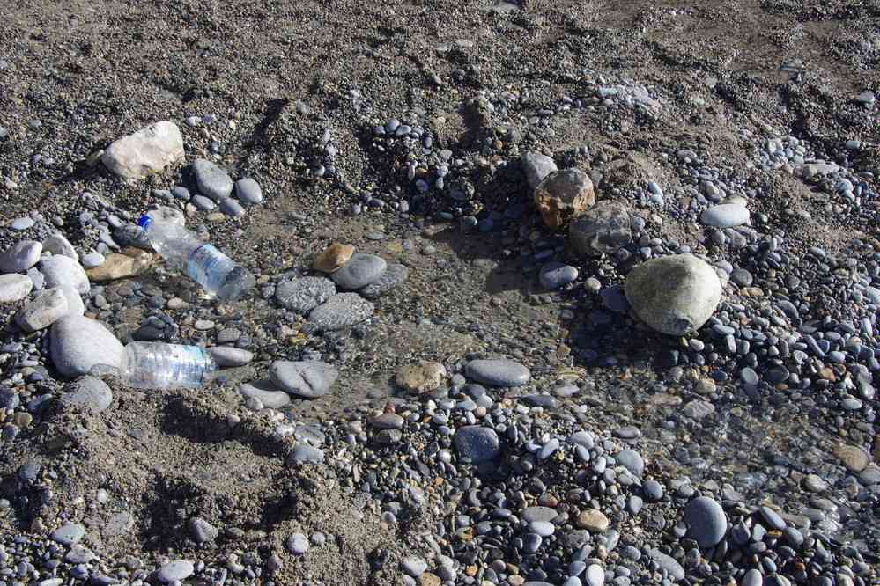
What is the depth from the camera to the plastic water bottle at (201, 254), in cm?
260.0
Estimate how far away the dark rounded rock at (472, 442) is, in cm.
209.7
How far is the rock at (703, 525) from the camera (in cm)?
195.4
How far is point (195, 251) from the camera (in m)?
2.557
